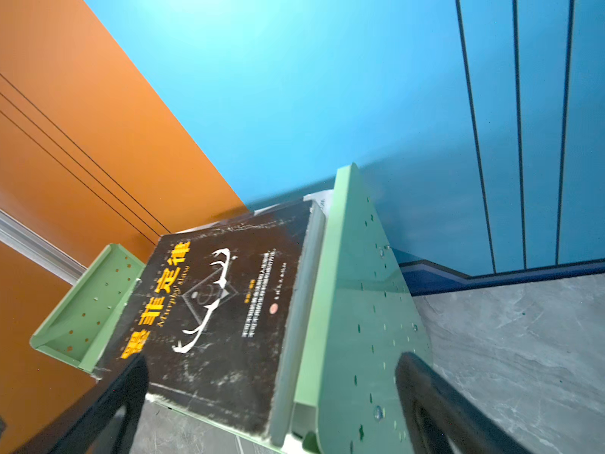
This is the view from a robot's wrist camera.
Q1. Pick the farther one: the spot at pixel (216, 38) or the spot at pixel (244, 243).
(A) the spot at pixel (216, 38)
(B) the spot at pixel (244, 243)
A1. A

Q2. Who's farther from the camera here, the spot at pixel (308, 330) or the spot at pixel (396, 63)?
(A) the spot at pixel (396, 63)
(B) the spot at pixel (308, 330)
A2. A

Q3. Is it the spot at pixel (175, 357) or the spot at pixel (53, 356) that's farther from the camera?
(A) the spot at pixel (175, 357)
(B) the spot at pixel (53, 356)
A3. B

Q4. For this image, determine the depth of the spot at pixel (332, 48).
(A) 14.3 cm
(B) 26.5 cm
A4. B

